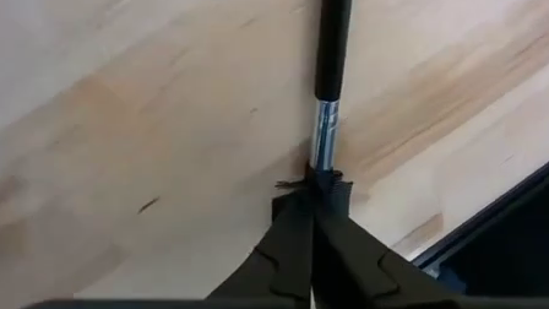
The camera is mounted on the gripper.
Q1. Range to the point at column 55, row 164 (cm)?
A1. 6.6 centimeters

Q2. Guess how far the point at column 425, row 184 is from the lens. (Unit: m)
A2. 0.113 meters

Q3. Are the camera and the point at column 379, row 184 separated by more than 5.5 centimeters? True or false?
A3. true

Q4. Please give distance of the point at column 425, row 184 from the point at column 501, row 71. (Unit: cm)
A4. 3.6 centimeters

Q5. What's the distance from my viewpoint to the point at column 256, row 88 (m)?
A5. 0.074 meters

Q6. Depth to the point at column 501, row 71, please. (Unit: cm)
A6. 10.1 centimeters

